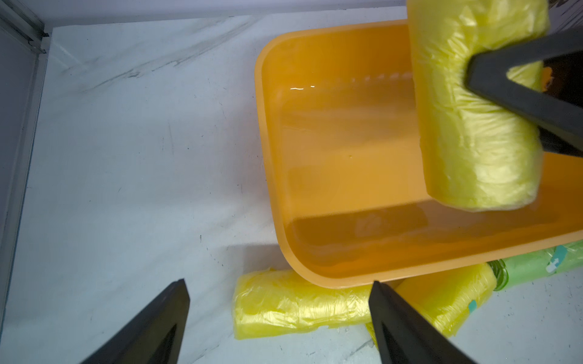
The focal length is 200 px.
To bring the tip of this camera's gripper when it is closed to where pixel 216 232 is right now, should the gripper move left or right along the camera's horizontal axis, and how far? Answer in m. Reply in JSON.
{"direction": "left", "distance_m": 0.084}

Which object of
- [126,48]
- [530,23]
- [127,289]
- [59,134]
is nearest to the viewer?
[530,23]

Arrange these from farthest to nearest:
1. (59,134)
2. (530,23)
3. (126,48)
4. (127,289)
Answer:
(126,48)
(59,134)
(127,289)
(530,23)

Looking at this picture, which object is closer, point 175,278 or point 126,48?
point 175,278

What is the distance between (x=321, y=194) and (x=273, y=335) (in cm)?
14.4

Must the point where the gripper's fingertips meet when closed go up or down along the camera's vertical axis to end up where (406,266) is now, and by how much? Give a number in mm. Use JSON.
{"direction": "down", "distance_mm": 19}

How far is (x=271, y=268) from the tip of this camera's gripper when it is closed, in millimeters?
140

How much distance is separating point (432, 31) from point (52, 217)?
391 millimetres

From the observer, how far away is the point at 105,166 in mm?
252

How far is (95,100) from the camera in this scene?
0.27m

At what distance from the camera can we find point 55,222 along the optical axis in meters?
0.23

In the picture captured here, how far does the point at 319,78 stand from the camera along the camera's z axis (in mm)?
283

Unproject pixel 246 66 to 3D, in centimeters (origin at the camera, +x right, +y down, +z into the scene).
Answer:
(-6.0, -15.3, 29.5)

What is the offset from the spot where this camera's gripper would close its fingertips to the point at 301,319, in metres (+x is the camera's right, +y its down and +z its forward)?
(0.012, 0.067, 0.088)

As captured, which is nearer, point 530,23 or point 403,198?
point 530,23

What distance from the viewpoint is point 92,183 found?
247 millimetres

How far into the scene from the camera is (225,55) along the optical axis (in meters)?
0.30

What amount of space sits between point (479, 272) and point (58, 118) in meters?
0.51

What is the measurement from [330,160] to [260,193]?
0.10m

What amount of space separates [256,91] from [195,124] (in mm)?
113

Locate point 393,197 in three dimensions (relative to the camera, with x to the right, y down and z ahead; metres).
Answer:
(0.132, 0.021, 0.255)

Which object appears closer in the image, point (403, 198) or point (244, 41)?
point (403, 198)

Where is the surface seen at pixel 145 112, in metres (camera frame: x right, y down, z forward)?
(-0.189, -0.083, 0.271)

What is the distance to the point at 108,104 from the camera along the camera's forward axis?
10.71 inches

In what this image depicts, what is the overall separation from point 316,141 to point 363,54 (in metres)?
0.12

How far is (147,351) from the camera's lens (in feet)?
0.22

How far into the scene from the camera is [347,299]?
18.7 centimetres
